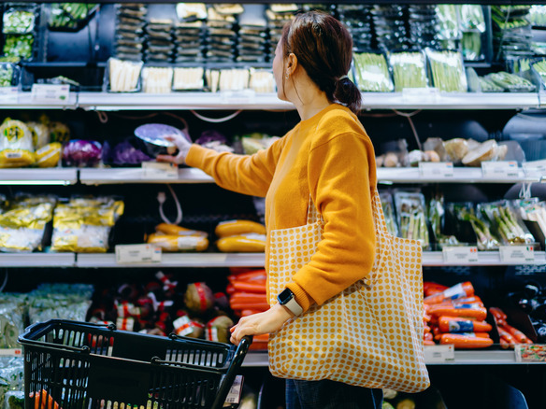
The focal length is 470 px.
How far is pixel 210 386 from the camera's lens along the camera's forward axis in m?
1.18

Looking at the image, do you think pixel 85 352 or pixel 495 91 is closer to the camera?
pixel 85 352

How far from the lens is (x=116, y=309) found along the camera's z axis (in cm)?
235

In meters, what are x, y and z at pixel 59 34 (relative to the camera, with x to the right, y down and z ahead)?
(-1.32, -1.05, 2.83)

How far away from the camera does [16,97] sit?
2.16 m

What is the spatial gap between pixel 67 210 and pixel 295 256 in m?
1.58

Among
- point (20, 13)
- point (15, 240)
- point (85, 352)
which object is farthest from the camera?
point (20, 13)

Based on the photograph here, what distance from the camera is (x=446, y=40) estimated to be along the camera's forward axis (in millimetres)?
2897

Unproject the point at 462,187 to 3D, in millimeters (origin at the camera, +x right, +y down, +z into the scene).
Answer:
(1173, -108, 3049)

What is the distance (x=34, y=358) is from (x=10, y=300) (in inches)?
52.3

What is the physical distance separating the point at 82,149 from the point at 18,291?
3.56 ft

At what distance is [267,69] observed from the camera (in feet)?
8.51

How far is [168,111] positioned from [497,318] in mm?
2147

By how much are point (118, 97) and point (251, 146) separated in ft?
2.41

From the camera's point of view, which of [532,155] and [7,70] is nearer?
[7,70]

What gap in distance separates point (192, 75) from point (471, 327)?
6.18ft

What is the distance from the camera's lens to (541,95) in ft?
8.12

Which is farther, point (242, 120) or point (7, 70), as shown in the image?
point (242, 120)

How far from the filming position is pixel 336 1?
6.75ft

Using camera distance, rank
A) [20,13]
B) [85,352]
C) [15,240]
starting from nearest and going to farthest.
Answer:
1. [85,352]
2. [15,240]
3. [20,13]

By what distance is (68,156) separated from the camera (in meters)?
2.31

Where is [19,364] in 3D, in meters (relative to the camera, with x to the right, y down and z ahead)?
(-1.13, 0.72, 2.03)

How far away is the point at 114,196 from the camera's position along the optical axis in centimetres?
260
